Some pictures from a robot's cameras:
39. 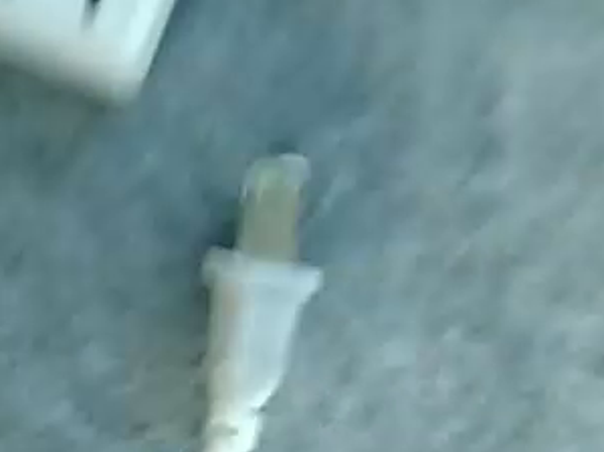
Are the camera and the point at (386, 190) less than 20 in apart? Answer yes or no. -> yes
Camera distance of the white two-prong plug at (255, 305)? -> about 5.6 in
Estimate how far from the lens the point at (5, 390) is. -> about 6.0 in
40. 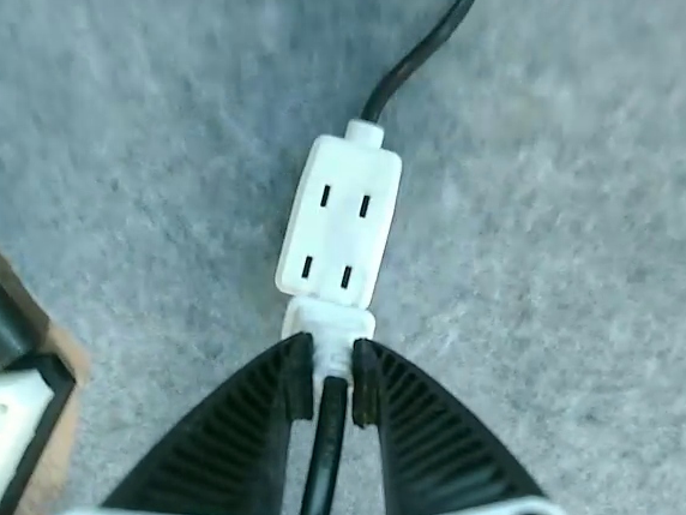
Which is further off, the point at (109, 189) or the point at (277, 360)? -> the point at (109, 189)
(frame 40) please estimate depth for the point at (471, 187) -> about 7.2 in
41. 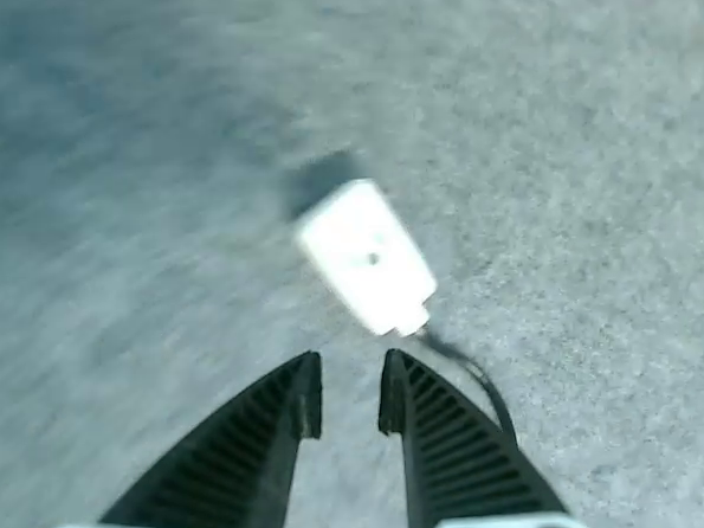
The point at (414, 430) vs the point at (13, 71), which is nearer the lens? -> the point at (414, 430)
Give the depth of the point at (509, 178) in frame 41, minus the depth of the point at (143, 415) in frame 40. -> 1.6 in
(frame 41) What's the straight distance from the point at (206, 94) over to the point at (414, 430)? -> about 5.9 in
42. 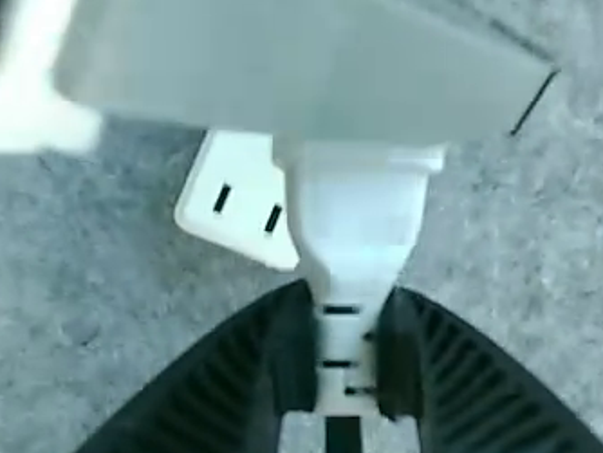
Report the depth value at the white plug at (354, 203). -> about 4.8 in
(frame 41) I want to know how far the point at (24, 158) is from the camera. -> about 7.2 in
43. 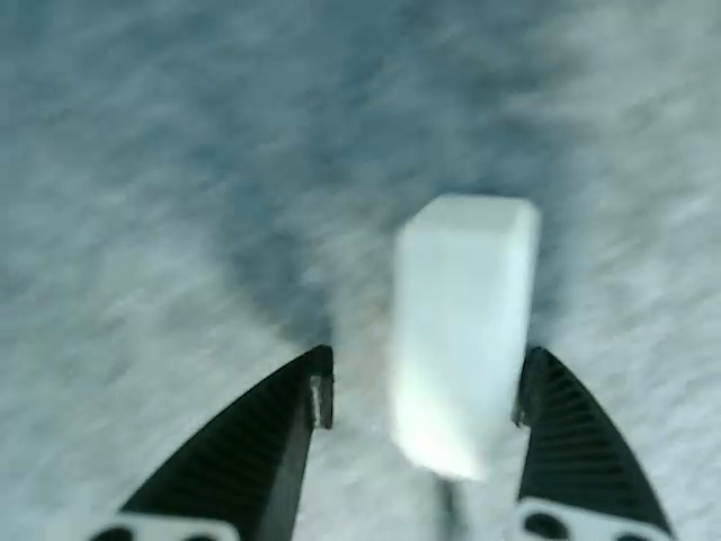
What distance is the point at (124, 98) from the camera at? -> about 4.0 in
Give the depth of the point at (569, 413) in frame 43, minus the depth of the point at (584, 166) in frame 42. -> -4.0 in
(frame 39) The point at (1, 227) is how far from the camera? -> about 6.1 in
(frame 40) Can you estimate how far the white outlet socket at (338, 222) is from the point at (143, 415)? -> about 3.9 in
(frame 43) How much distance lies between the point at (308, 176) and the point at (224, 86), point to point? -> about 0.9 in
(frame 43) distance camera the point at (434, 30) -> about 3.9 in
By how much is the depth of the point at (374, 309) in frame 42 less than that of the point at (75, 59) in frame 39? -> 0.9 in
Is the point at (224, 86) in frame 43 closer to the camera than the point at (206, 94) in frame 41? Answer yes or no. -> yes
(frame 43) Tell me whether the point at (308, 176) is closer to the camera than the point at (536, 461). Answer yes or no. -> no
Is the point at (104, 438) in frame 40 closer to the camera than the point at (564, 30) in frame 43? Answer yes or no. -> no
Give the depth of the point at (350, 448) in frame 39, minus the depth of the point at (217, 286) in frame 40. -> -1.1 in
